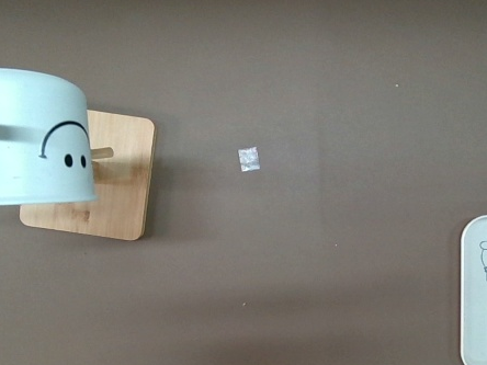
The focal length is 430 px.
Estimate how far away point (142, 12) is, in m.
0.545
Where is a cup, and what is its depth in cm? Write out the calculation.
Position in the image: (23, 154)
Edge pixels: (8, 69), (12, 204)
Size in the image = sqrt((12 - 8)**2 + (204 - 69)**2) = 135 px
True size ~ 8.4 cm
Depth = focal length * true size / size in the image = 430 * 8.4 / 135 = 26.8 cm
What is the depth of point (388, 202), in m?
0.566
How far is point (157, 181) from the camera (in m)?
0.559
